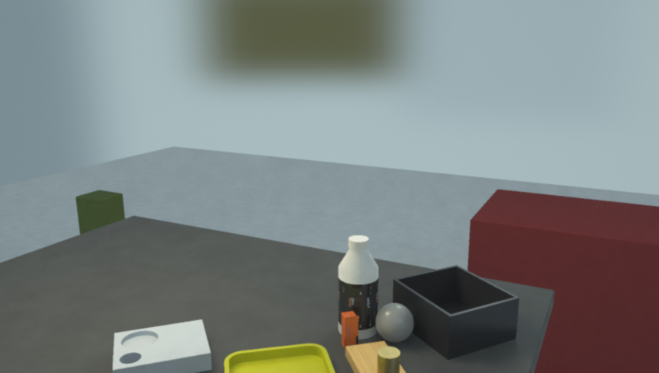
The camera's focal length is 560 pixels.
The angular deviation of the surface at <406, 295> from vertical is 0°.
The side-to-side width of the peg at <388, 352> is 0.029 m.
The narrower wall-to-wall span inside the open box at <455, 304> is 0.119 m.
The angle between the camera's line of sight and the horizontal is 14°.
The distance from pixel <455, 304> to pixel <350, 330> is 0.227 m.
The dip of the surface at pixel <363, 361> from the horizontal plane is 0°.
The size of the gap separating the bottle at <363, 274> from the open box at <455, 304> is 0.038 m.
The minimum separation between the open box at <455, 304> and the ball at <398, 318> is 0.008 m.
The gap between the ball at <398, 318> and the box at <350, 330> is 0.031 m.
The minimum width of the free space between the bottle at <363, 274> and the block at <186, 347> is 0.200 m.
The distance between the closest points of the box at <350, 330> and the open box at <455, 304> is 0.092 m.
